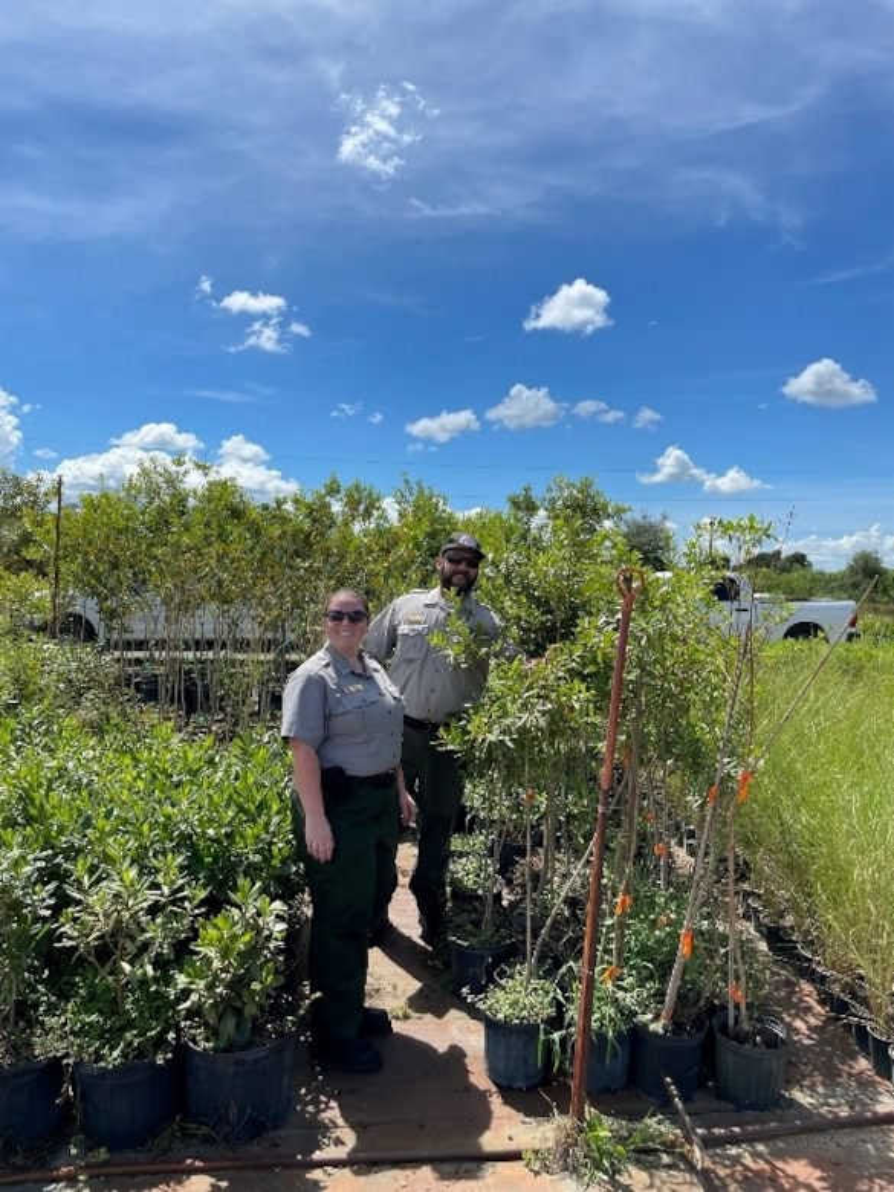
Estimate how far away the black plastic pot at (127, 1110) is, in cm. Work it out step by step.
Edges: (75, 1098), (181, 1098)
Actual span ≈ 31.6 cm
Apparent span = 181 - 75 = 106 px
Focal length ≈ 780 px
Distance from the camera = focal length · actual span / apparent span = 780 · 31.6 / 106 = 232.5 cm
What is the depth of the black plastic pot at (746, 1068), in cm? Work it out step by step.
Edges: (762, 1018), (762, 1111)
Actual span ≈ 31.6 cm
Apparent span = 1111 - 1018 = 93 px
Distance from the camera = focal length · actual span / apparent span = 780 · 31.6 / 93 = 265.0 cm
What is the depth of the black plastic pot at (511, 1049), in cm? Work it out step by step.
Edges: (515, 1023), (515, 1091)
Actual span ≈ 23.2 cm
Apparent span = 1091 - 1023 = 68 px
Distance from the camera = focal length · actual span / apparent span = 780 · 23.2 / 68 = 266.1 cm
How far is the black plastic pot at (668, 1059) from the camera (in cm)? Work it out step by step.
Edges: (661, 1032), (661, 1105)
Actual span ≈ 25.2 cm
Apparent span = 1105 - 1032 = 73 px
Distance from the camera = focal length · actual span / apparent span = 780 · 25.2 / 73 = 269.3 cm
